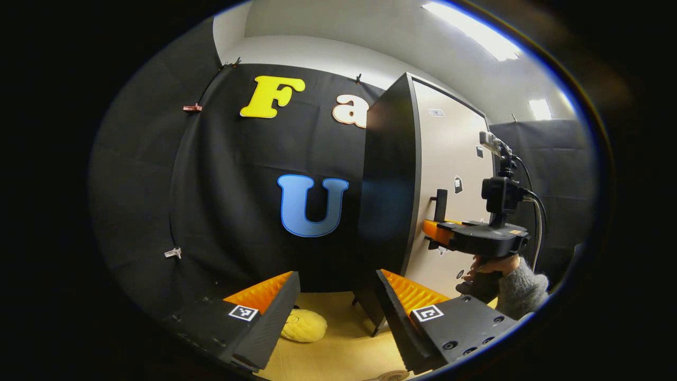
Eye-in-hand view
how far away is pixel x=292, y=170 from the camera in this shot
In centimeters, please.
70.4 centimetres

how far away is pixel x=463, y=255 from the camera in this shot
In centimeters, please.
37.2 centimetres

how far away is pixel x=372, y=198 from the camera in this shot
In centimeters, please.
55.5 centimetres

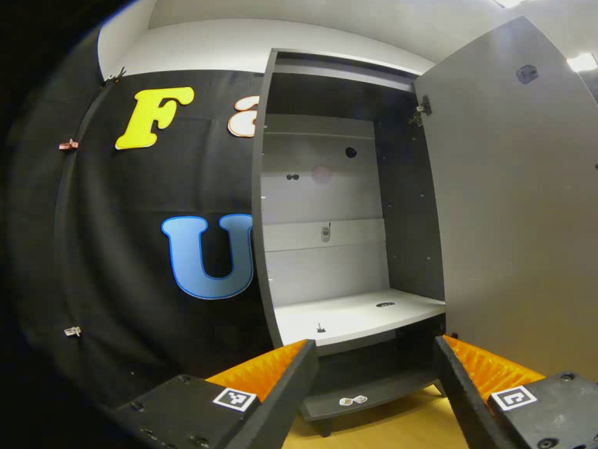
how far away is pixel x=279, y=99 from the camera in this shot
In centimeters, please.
59.1 centimetres

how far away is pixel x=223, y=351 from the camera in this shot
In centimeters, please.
72.7 centimetres

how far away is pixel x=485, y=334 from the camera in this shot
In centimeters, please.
31.0 centimetres

